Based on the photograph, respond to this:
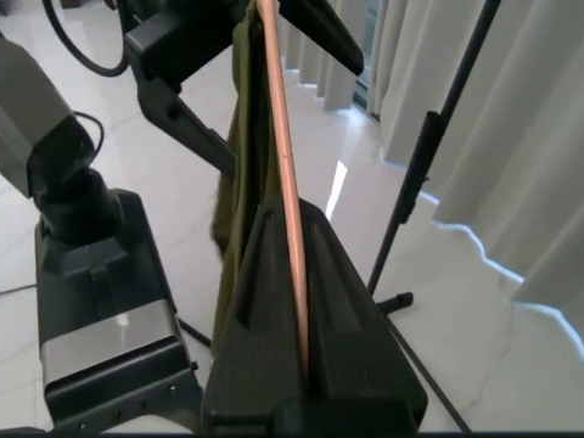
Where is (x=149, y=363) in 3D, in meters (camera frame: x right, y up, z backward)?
(-0.154, -0.155, -0.409)

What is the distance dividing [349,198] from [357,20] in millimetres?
896

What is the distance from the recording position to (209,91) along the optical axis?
2235 millimetres

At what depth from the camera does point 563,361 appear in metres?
1.257

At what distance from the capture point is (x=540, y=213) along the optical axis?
1.303 meters

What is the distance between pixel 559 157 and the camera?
47.37 inches

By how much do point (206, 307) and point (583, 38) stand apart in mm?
1302

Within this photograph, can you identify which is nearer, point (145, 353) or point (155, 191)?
point (145, 353)

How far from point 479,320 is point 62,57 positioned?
2.771 meters

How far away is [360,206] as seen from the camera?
1.681 m

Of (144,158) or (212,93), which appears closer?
(144,158)

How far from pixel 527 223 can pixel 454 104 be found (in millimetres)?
783

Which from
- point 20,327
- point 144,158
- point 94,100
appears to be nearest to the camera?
point 20,327

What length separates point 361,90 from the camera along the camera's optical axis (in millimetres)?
2185

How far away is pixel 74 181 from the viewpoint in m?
0.443

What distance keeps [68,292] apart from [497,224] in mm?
1431

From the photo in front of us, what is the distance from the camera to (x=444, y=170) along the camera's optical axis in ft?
5.323

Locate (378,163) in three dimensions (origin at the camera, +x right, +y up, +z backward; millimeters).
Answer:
(402, 259, -1881)

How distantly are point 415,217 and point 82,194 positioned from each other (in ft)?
4.643

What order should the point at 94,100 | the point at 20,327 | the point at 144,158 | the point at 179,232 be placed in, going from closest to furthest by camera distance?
the point at 20,327 → the point at 179,232 → the point at 144,158 → the point at 94,100

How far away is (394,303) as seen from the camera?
51.95 inches

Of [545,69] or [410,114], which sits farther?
[410,114]

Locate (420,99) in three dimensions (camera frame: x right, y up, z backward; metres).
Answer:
(0.518, 0.488, -1.648)
